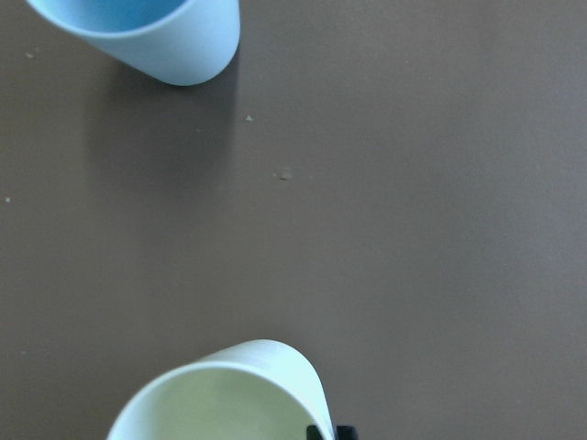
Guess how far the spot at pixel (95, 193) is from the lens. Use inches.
~8.8 inches.

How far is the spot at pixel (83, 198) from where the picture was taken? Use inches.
~8.8 inches.

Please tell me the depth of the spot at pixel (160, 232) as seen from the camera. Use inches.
~8.7 inches.

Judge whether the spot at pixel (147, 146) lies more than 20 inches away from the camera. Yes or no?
No.

